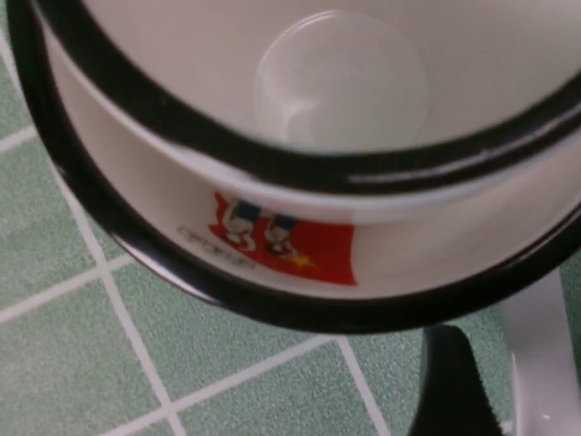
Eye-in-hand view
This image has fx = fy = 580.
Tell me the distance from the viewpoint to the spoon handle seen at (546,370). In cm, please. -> about 13.8 cm
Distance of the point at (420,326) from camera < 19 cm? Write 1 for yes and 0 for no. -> 1
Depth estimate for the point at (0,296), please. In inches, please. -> about 5.9 in
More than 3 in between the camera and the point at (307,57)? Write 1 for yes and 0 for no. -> 1
